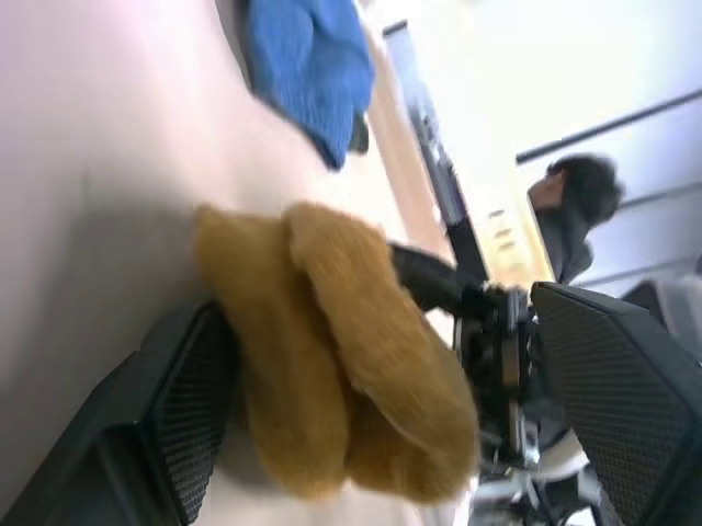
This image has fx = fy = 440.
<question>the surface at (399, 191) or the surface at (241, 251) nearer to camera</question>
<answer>surface at (241, 251)</answer>
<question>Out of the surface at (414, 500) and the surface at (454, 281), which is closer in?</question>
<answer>surface at (414, 500)</answer>
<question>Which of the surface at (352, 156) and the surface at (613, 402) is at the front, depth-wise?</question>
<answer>surface at (613, 402)</answer>
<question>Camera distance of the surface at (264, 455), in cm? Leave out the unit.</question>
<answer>8.8</answer>
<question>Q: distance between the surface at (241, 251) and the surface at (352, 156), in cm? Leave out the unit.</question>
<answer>19.7</answer>
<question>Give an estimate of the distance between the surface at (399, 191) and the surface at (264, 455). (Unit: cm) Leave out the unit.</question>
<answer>32.2</answer>
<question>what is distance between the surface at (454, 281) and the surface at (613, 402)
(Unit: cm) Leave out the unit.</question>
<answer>11.4</answer>
